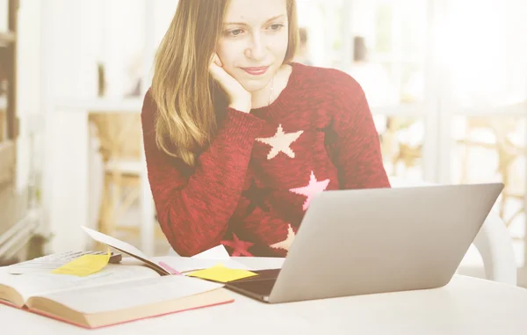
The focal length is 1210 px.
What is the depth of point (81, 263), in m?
1.626
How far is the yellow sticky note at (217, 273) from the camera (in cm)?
162.2
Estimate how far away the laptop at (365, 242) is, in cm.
152.3
